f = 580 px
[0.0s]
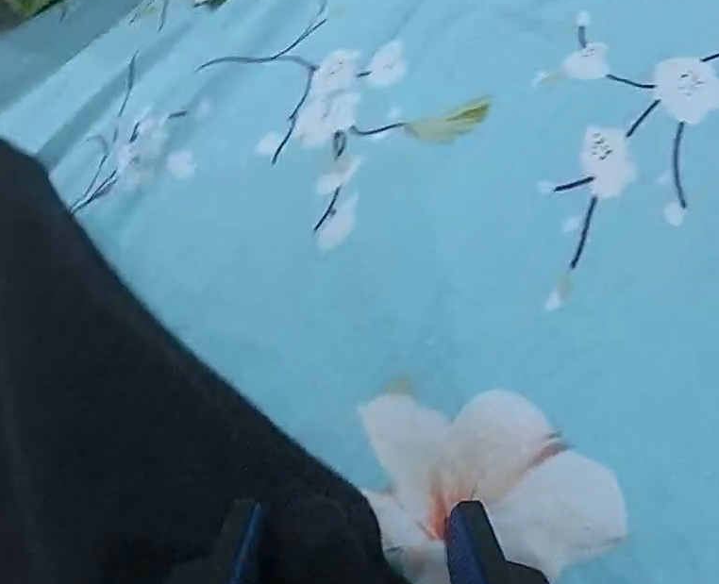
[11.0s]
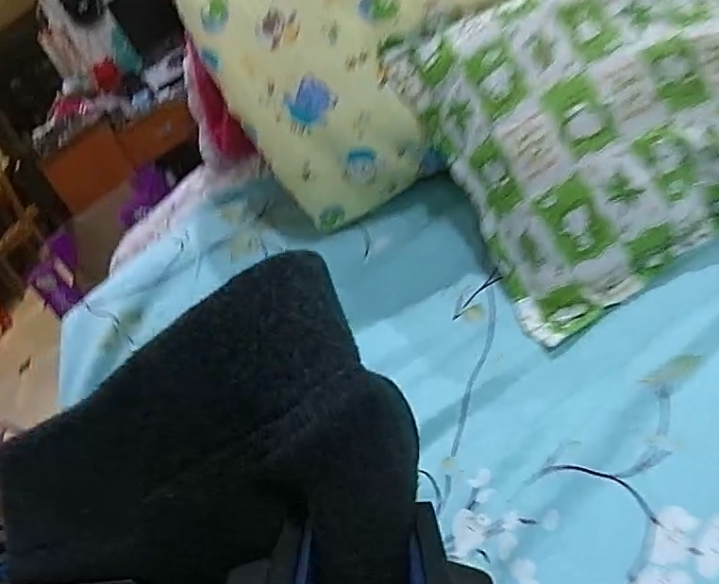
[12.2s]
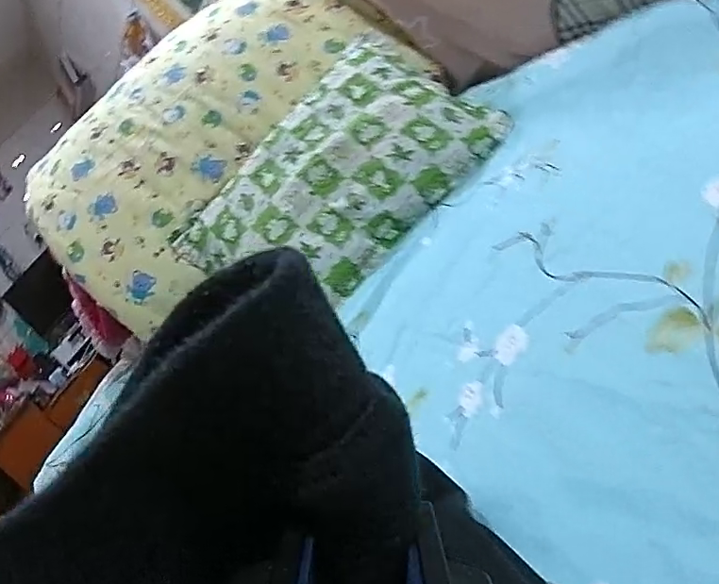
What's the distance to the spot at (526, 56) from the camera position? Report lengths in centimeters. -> 62.2 cm.
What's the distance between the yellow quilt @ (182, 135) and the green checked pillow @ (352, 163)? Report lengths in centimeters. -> 23.9 cm.
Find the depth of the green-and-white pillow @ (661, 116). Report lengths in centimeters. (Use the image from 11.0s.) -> 31.4 cm.
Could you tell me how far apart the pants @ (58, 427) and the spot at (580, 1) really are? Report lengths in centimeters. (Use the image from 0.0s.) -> 22.5 cm.
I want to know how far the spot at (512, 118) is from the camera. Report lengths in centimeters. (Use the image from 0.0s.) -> 17.0 cm.
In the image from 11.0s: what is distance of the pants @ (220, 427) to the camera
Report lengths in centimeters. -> 10.9 cm.
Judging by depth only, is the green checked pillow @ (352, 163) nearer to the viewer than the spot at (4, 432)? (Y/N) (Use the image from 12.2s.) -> Y.
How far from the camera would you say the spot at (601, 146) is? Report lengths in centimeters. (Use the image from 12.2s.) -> 44.2 cm.
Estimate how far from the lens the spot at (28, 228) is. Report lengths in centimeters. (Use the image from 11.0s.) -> 375.0 cm.
